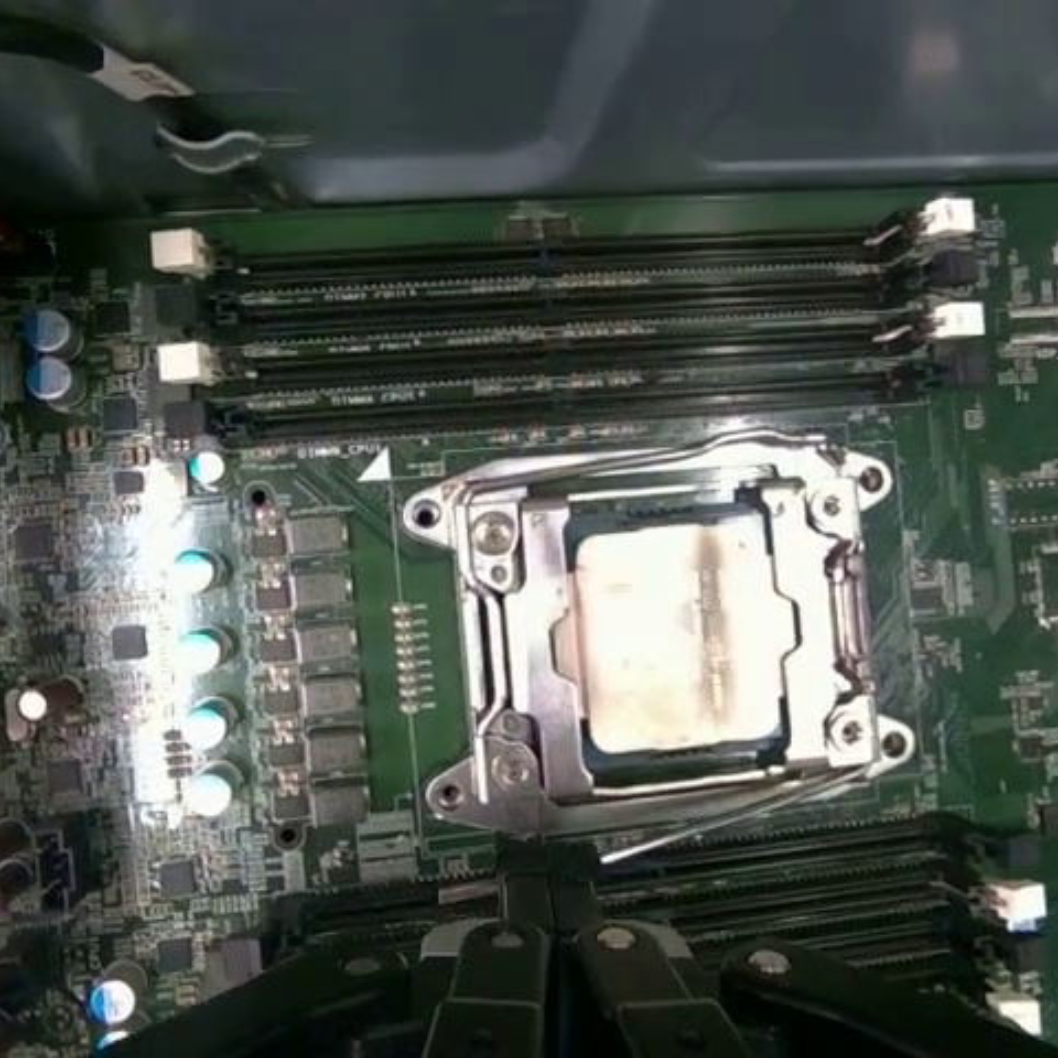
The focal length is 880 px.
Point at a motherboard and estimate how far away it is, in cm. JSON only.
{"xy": [728, 541], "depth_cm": 17.6}
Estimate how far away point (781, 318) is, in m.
0.184
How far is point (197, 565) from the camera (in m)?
0.164
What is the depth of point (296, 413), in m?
0.173
